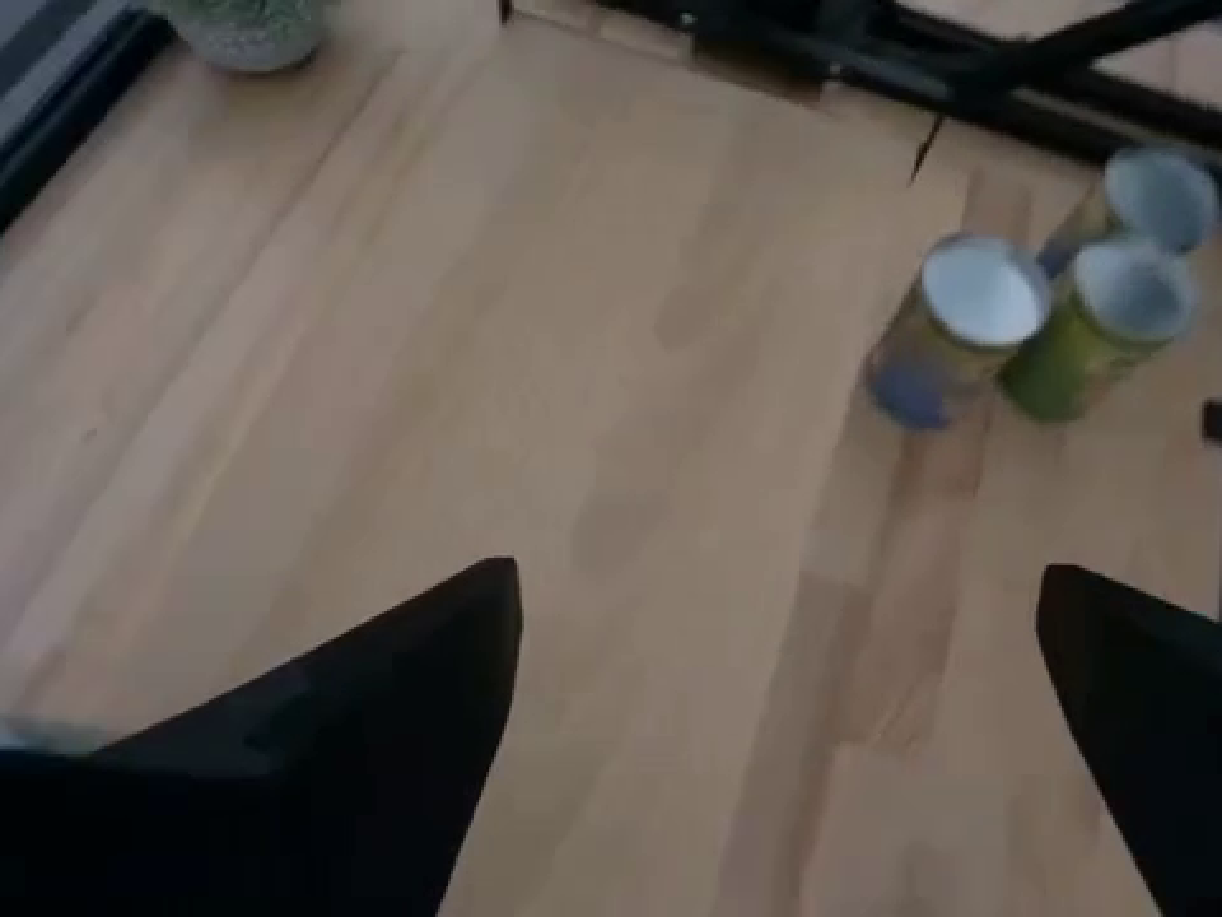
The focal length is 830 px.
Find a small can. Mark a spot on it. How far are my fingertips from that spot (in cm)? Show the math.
Where the fingertips would meet: pixel (799, 610), depth ≈ 11.0 cm
Small can: pixel (976, 306), depth ≈ 40.7 cm
Ahead = object depth - fingertip depth = 40.7 - 11.0 = 29.7 cm
Right of the fingertips ≈ 11.5 cm
Down from the fingertips ≈ -9.8 cm
Straight-line distance = sqrt(ahead^2 + right^2 + down^2) = sqrt(29.7^2 + 11.5^2 + (-9.8)^2) = 33.3 cm
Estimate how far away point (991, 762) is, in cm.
41.9
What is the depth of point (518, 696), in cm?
26.2
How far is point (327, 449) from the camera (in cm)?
28.5
